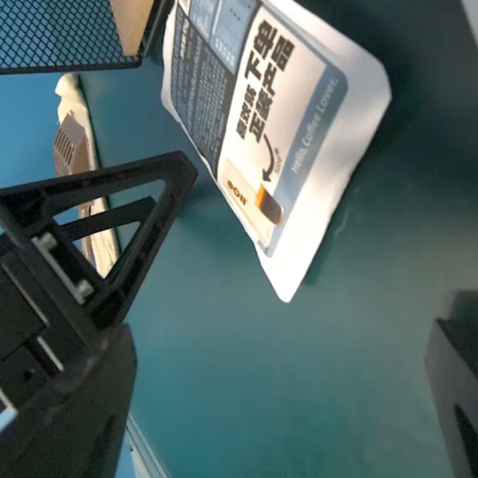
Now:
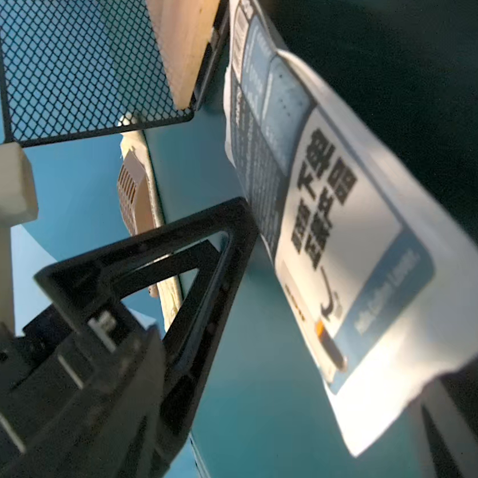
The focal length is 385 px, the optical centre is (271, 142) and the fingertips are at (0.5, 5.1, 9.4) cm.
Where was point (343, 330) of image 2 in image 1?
[282, 180]
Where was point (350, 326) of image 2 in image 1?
[287, 172]
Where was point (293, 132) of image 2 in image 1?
[242, 31]
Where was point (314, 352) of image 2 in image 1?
[252, 228]
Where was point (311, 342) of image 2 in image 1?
[251, 219]
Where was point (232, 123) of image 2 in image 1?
[174, 65]
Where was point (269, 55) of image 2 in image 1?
out of view
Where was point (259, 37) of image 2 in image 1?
out of view
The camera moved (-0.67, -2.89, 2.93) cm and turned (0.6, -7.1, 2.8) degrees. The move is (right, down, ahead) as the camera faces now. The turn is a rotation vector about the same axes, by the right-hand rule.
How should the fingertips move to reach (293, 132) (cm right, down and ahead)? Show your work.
In image 1: (242, 31)
Lens distortion: small, but non-square pixels can throw off triangulation
Depth by eye ≈ 10.7 cm
Right of the camera = (x − centre x) × depth / focal length = (293 − 271) × 10.7 / 385 = 0.6 cm
Down from the camera = (y − centre y) × depth / focal length = (132 − 142) × 10.7 / 385 = -0.3 cm
From the fingertips = (right, down, depth) − fingertips = (0.6, -0.3, 10.7) − (0.5, 5.1, 9.4) = (0.1, -5.4, 1.3) cm
Between the fingers? no
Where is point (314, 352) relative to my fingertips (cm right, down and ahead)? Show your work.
In image 1: (252, 228)
Lens distortion: small
Without the rotation = (252, 228) rotated by (-0.6, 7.1, -2.8) degrees = (304, 232)
Parallax in y = 232 − 352 = -120 px
Pixels from centre = 232 − 142 = 90 px
Depth = (focal length × move down − pixels from centre × move ahead) / parallax = (385 × (-2.89) − 90 × 2.93) / (-120) = (-1112.65 − 263.7) / (-120) = -1376.35 / (-120) = 11.5 cm
Right of the camera ≈ 1.3 cm
Down from the camera ≈ 5.9 cm
From the fingertips = (right, down, depth) − fingertips = (1.3, 5.9, 11.5) − (0.5, 5.1, 9.4) = (0.8, 0.8, 2.1) cm
Between the fingers? maybe
